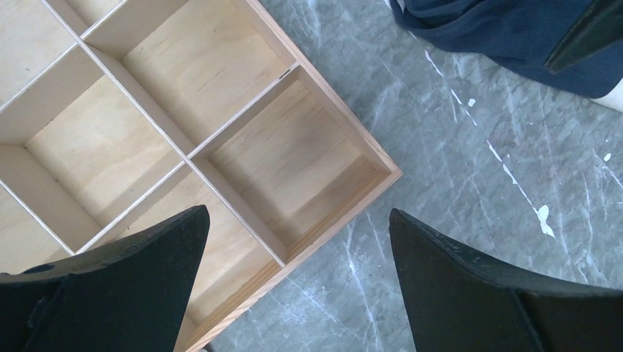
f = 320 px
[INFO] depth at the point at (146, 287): 9 centimeters
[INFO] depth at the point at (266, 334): 29 centimeters
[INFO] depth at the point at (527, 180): 29 centimeters
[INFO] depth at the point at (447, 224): 29 centimeters
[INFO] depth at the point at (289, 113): 28 centimeters
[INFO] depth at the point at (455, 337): 8 centimeters
